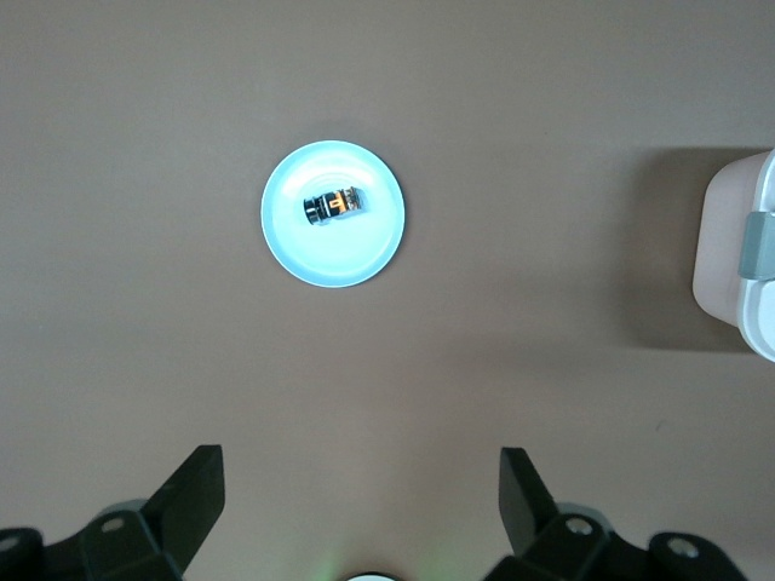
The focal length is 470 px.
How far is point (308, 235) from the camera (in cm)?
61.9
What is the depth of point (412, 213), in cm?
60.9
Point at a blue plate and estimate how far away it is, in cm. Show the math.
Position in the image: (337, 253)
Edge pixels: (333, 141), (333, 287)
Size in the image = 287 − 141 = 146 px
True size ≈ 18.7 cm
Depth = focal length × true size / size in the image = 470 × 18.7 / 146 = 60.2 cm
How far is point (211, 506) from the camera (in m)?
0.14
